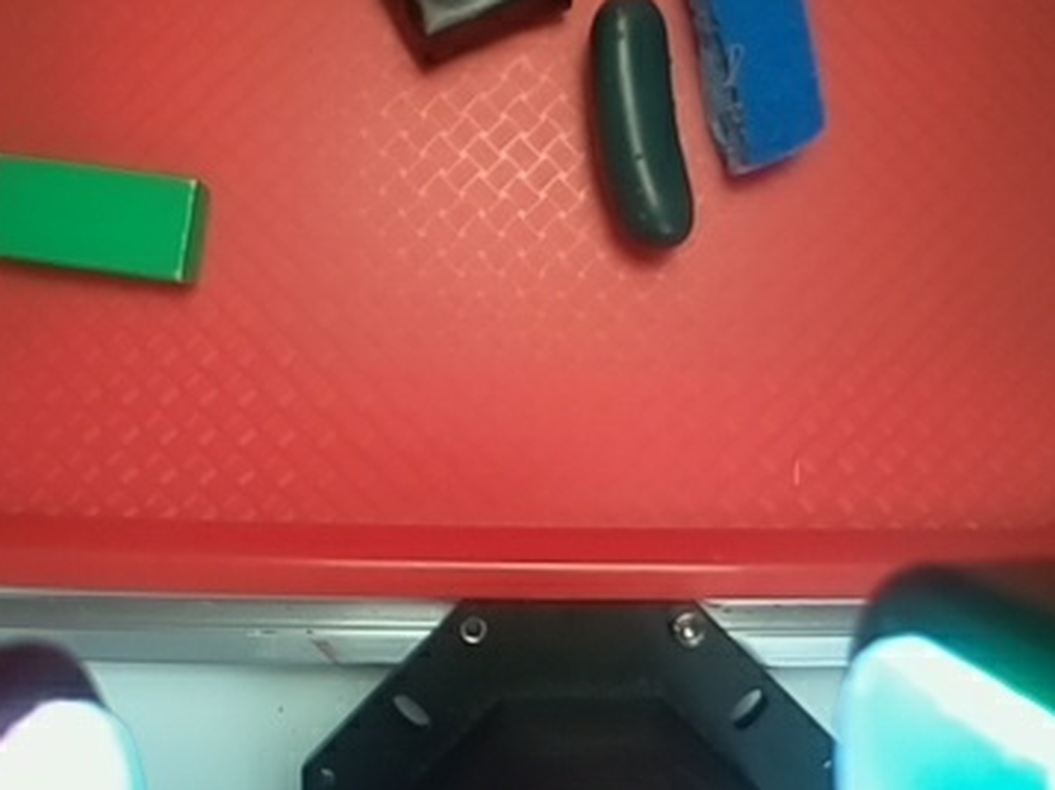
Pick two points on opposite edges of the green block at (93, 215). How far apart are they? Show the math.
Physical span ≈ 2.9 cm
Endpoints: (87, 271), (100, 166)
Span in the image = sqrt((100 - 87)^2 + (271 - 166)^2) = 106 px
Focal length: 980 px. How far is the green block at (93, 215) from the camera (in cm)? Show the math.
Distance = focal length * physical span / span in the image = 980 * 2.9 / 106 = 26.8 cm
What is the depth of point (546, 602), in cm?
26.4
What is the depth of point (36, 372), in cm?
27.5
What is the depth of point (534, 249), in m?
0.28
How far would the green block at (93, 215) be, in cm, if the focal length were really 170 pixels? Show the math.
Distance = focal length * physical span / span in the image = 170 * 2.9 / 106 = 4.7 cm
